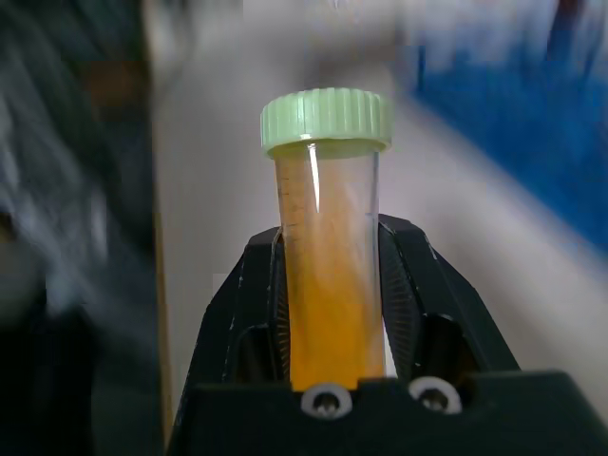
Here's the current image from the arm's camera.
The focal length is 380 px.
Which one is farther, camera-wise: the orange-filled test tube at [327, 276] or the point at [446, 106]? The point at [446, 106]
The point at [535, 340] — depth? 16.9 centimeters
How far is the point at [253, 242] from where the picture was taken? 9.4 centimeters
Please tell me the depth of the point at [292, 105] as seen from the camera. 8.5 centimeters
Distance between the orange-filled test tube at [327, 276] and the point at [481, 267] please 14.2 centimeters
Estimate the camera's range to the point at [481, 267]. 19.7 centimeters
